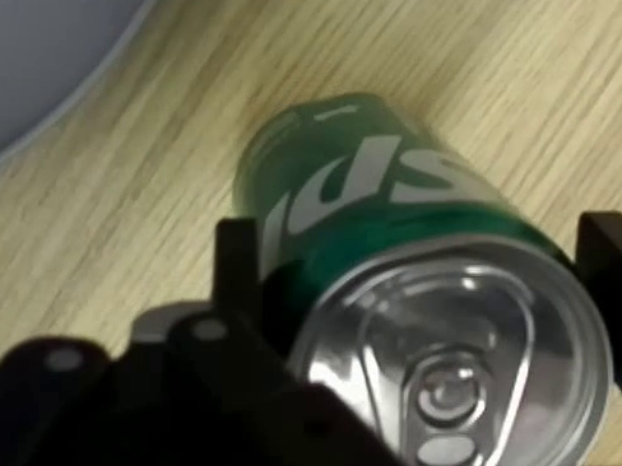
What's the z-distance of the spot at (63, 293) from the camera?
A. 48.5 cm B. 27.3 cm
B
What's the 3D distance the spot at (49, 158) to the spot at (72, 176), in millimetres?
8 mm
